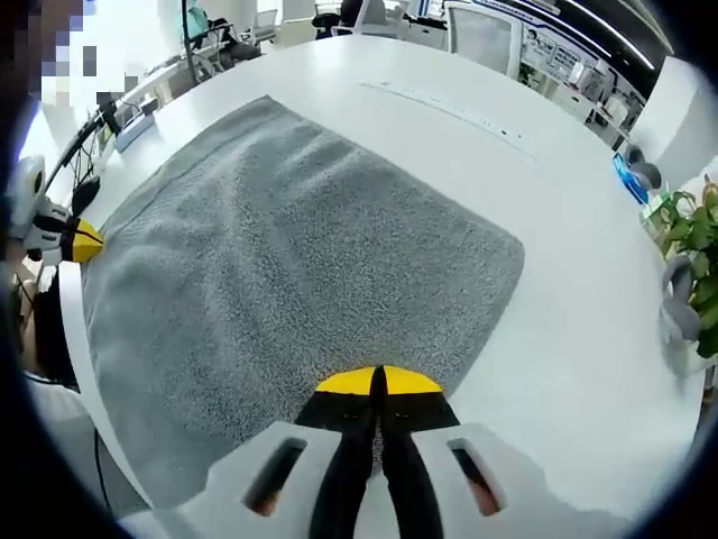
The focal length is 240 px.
What's the range from the camera to the point at 346,370?
Options: 52 mm | 110 mm | 235 mm | 501 mm
Answer:
110 mm
What's the range from the camera to the point at 544,104?
Options: 43 mm | 429 mm | 93 mm | 200 mm
Answer:
429 mm
What's the range from the camera to the point at 542,261?
Options: 230 mm | 164 mm
Answer:
164 mm
What's the range from the camera to the point at 504,361?
Options: 125 mm | 28 mm | 264 mm | 59 mm
Answer:
125 mm
What's the range from the camera to the point at 190,361?
Options: 101 mm | 56 mm | 31 mm | 17 mm
Answer:
101 mm
